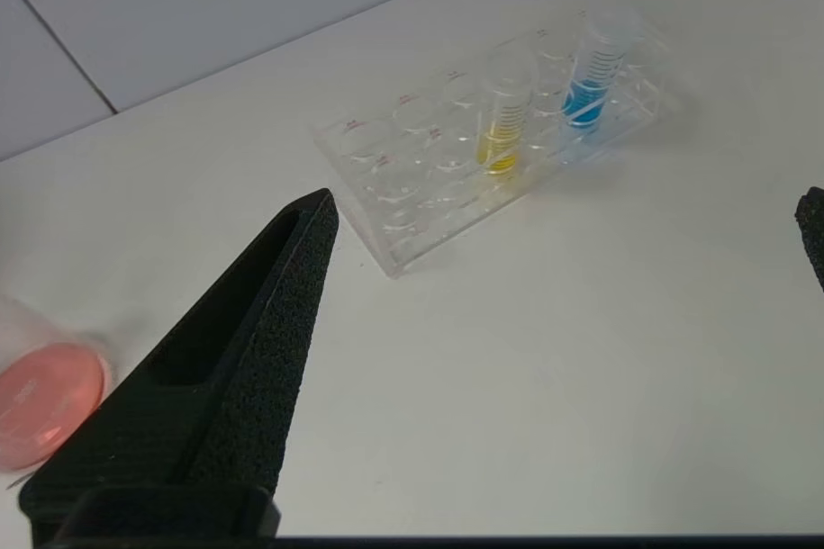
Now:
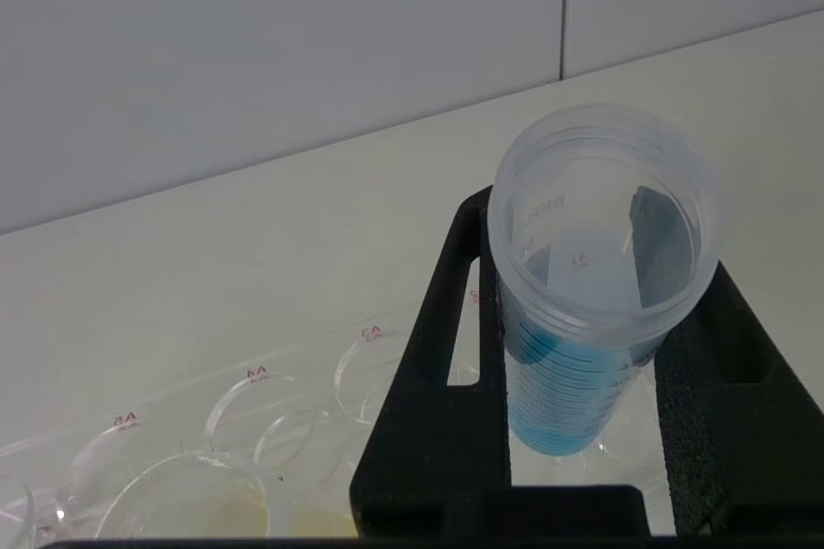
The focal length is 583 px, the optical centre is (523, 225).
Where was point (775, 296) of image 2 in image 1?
[674, 46]
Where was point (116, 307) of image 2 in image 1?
[300, 105]
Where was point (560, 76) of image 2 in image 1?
out of view
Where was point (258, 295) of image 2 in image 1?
[384, 87]
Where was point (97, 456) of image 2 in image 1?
[337, 168]
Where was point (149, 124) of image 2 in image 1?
out of view
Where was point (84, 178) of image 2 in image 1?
[244, 36]
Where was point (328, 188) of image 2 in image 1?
[397, 27]
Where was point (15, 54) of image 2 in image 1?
out of view
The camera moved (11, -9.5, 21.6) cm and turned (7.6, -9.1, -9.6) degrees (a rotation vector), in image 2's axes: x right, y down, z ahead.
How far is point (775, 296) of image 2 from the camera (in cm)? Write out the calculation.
In image 1: (674, 46)
Lens distortion: small
Without the rotation = (674, 46) rotated by (-7.6, 9.1, 9.6) degrees = (794, 156)
Parallax in y = 156 - 296 = -140 px
Pixels from centre = 156 - 225 = -69 px
Depth = (focal length × move down - pixels from centre × move ahead) / parallax = (583 × (-9.5) - (-69) × 21.6) / (-140) = (-5538.5 - (-1490.4)) / (-140) = -4048.1 / (-140) = 28.9 cm
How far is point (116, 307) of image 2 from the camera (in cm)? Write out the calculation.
In image 1: (300, 105)
Lens distortion: small
Without the rotation = (300, 105) rotated by (-7.6, 9.1, 9.6) degrees = (419, 162)
Parallax in x = 419 - 116 = 303 px
Pixels from centre = 419 - 523 = -104 px
Depth = (focal length × move right - pixels from centre × move ahead) / parallax = (583 × 11 - (-104) × 21.6) / 303 = (6413 - (-2246.4)) / 303 = 8659.4 / 303 = 28.6 cm
